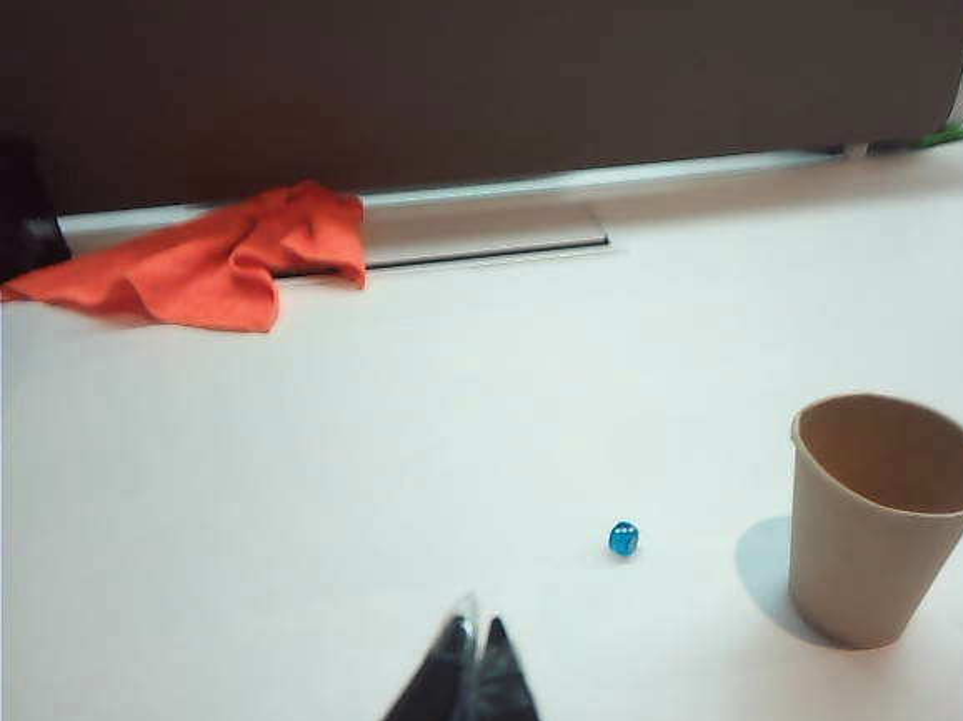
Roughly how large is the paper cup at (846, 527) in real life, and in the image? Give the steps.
Physical size ≈ 10.8 cm
Edge pixels: (793, 607), (929, 407)
Size in the image = √((929 − 793)² + (607 − 407)²) = 242 px
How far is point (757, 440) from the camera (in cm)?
45.0
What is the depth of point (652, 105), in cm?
73.4
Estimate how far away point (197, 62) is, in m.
0.63
